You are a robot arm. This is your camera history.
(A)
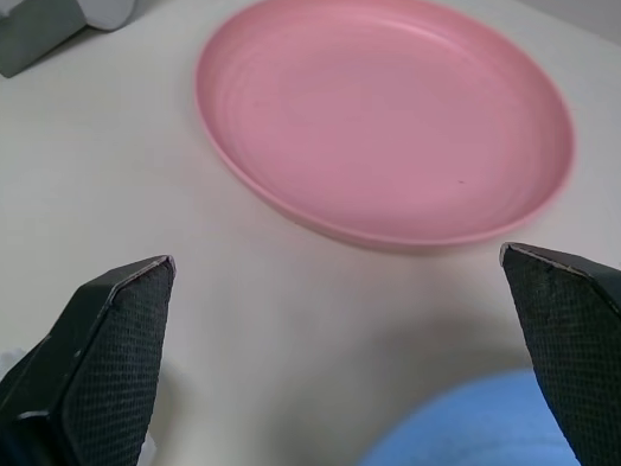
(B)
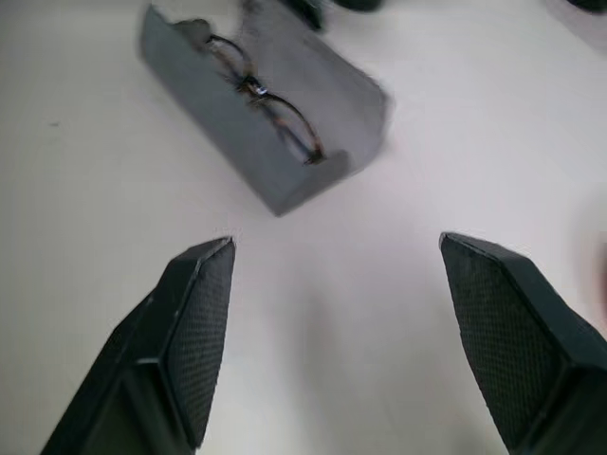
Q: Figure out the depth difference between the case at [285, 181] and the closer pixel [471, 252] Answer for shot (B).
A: 117 millimeters
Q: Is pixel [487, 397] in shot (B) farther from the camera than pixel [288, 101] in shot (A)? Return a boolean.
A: False
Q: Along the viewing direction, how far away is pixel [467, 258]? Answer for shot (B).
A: 86 millimeters
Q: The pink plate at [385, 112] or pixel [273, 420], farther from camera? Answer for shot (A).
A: The pink plate at [385, 112]
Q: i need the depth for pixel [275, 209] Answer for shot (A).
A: 221 millimeters
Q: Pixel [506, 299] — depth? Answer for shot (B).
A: 69 millimeters
